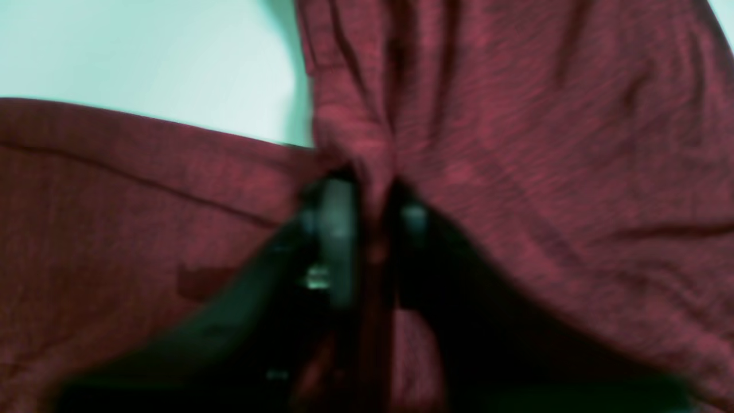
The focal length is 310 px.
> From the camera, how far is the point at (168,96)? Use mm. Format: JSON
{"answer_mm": 110}
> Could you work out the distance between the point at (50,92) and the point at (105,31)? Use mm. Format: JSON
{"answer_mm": 30}
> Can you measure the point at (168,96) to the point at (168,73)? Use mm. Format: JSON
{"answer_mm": 8}
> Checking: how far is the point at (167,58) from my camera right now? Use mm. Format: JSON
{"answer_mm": 109}
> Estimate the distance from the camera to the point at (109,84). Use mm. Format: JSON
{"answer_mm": 110}
